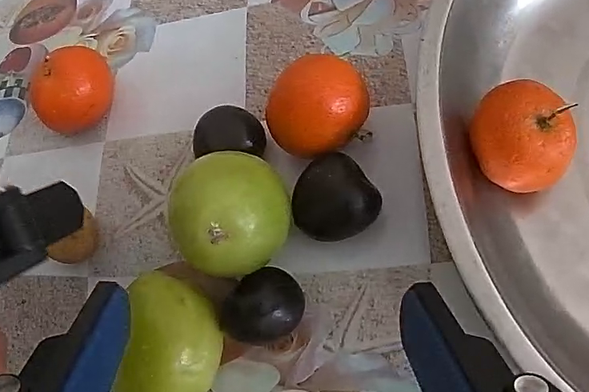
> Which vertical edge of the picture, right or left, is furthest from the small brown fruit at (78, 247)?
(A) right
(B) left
(A)
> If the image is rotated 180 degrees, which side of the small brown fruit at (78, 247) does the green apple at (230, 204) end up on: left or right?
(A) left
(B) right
(A)
